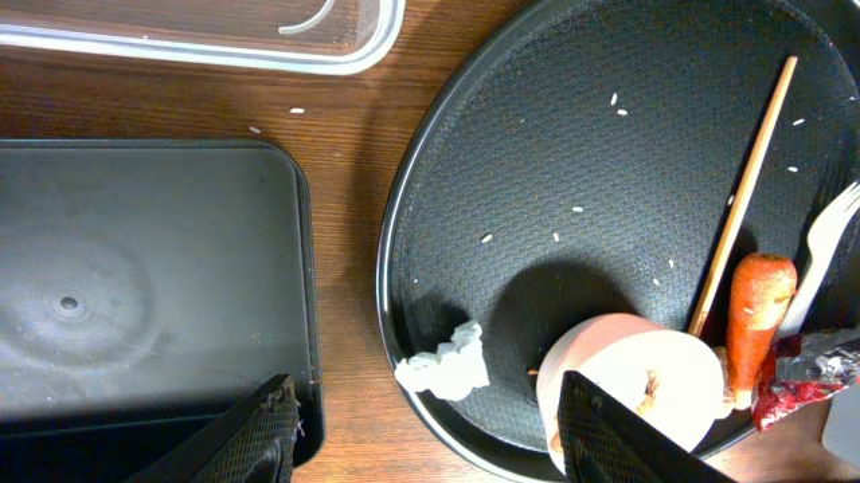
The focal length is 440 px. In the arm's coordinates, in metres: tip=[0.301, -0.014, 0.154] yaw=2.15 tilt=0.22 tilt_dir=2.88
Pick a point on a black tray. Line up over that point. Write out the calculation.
Black tray: pixel (527, 152)
Where the gripper would land: (384, 223)
Gap right in the picture: about 0.083 m
Gap up in the picture: about 0.035 m
Picture right, in the arm's axes = (cos(yaw), sin(yaw)) = (cos(2.15), sin(2.15)) = (-0.547, 0.837)
Picture up, in the arm's axes = (-sin(yaw), cos(yaw)) = (-0.837, -0.547)
Move = gap right * picture right + gap up * picture up = 0.083 * (-0.547, 0.837) + 0.035 * (-0.837, -0.547) = (-0.075, 0.050) m
New position = tip + move = (0.301, -0.014) + (-0.075, 0.050) = (0.226, 0.036) m
Distance to move = sqrt((-0.075)^2 + 0.050^2) = 0.090 m
Lined up before moving (within 0.02 m)? 0.090 >= 0.02, so no
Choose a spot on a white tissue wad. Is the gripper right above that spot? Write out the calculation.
White tissue wad: pixel (449, 370)
Where the gripper would land: (384, 223)
Gap right in the picture: about 0.036 m
Gap up in the picture: about -0.089 m
Picture right, in the arm's axes = (cos(yaw), sin(yaw)) = (cos(2.15), sin(2.15)) = (-0.547, 0.837)
Picture up, in the arm's axes = (-sin(yaw), cos(yaw)) = (-0.837, -0.547)
Move = gap right * picture right + gap up * picture up = 0.036 * (-0.547, 0.837) + (-0.089) * (-0.837, -0.547) = (0.055, 0.079) m
New position = tip + move = (0.301, -0.014) + (0.055, 0.079) = (0.356, 0.065) m
Distance to move = sqrt(0.055^2 + 0.079^2) = 0.096 m
Lined up (within 0.02 m)? 0.096 >= 0.02, so no
